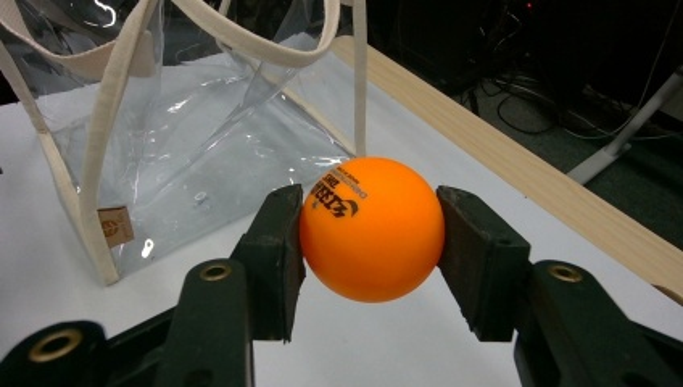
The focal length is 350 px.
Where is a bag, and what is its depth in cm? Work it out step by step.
Location: (176, 128)
Endpoints: (41, 141), (363, 141)
Span in pixels = 363 - 41 = 322 px
Physical span ≈ 31.5 cm
Depth = focal length × physical span / span in pixels = 350 × 31.5 / 322 = 34.2 cm
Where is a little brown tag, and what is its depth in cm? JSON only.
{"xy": [115, 220], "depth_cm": 24.3}
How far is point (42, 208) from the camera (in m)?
0.293
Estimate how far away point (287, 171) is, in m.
0.346
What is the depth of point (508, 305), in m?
0.072
